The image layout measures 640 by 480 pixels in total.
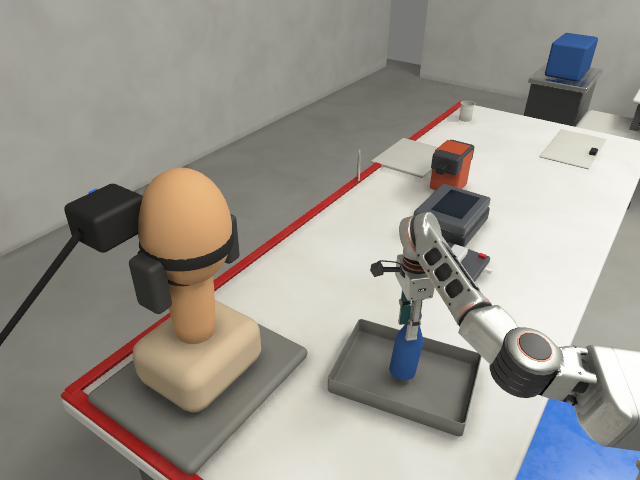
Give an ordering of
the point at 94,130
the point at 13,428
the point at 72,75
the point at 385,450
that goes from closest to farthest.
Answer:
the point at 385,450
the point at 13,428
the point at 72,75
the point at 94,130

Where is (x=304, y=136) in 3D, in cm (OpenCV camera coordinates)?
(-13.2, -88.0, 456.6)

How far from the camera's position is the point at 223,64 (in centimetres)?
407.5

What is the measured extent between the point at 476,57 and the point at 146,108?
3477 mm

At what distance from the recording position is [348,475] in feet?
3.822

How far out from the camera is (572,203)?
7.053ft

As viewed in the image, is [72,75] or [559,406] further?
[72,75]

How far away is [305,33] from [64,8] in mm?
2320

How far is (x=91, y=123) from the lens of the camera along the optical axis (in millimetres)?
3305

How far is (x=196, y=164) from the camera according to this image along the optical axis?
13.469ft

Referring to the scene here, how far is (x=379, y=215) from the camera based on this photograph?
2.059 metres

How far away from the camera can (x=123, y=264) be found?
9.995ft

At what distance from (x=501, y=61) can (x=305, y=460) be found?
509.0cm

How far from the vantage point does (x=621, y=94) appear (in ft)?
16.056

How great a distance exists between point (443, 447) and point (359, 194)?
1.178m

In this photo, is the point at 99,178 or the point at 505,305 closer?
the point at 505,305

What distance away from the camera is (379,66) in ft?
20.136

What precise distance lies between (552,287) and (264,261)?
93.4 cm

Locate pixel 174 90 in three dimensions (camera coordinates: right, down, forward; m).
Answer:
(-1.019, -1.047, 3.763)

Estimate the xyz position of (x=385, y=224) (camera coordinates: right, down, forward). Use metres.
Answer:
(0.245, -0.058, 2.006)

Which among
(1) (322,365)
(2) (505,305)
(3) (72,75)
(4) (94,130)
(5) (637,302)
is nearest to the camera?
(1) (322,365)

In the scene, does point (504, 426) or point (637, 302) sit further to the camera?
point (637, 302)

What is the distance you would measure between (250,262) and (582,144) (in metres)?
1.798
